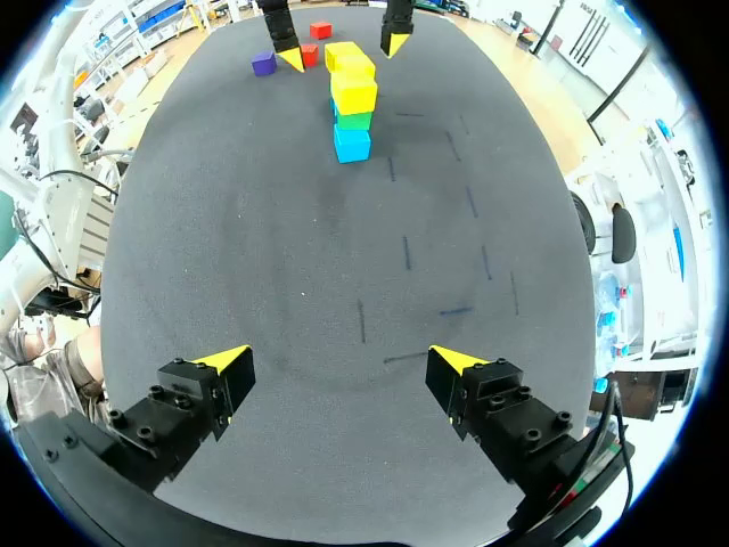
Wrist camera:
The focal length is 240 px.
Q: Find the depth of the surface at [271, 242].
A: It's about 0.211 metres away.
Q: I want to know how far the surface at [396, 339] is from the camera.
A: Somewhere near 0.195 metres.
Q: How far is the surface at [450, 237] from me, looking through this camera?
A: Its depth is about 0.215 metres.
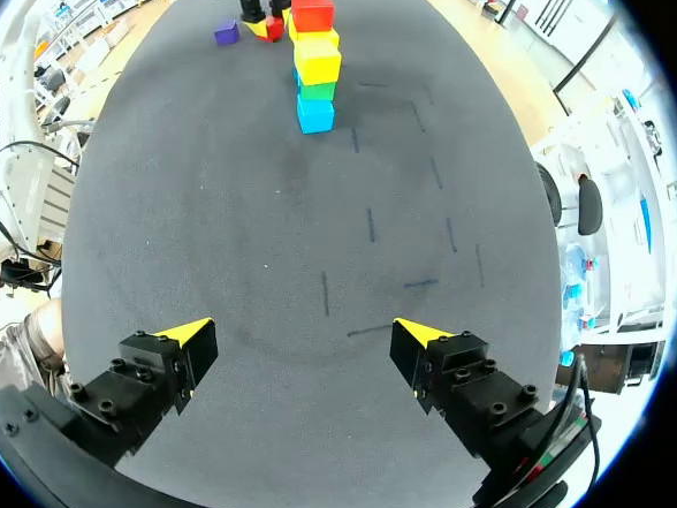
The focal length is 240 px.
Q: Find the depth of the surface at [242, 128].
A: It's about 0.213 metres away.
Q: I want to know how far the surface at [156, 224] is from the camera.
A: Somewhere near 0.189 metres.
Q: How far is the surface at [418, 430] from me, looking through this camera?
A: Its depth is about 0.190 metres.
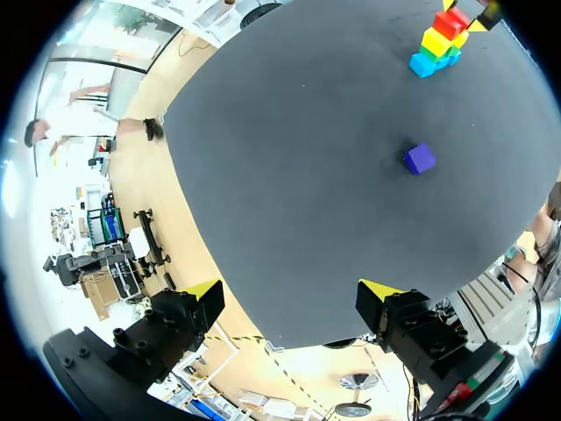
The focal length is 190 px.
Q: Find the depth of the surface at [202, 122].
A: It's about 0.322 metres away.
Q: I want to know how far the surface at [222, 156] is from the camera.
A: Somewhere near 0.312 metres.
Q: How far is the surface at [354, 188] from me, looking through this camera?
A: Its depth is about 0.238 metres.
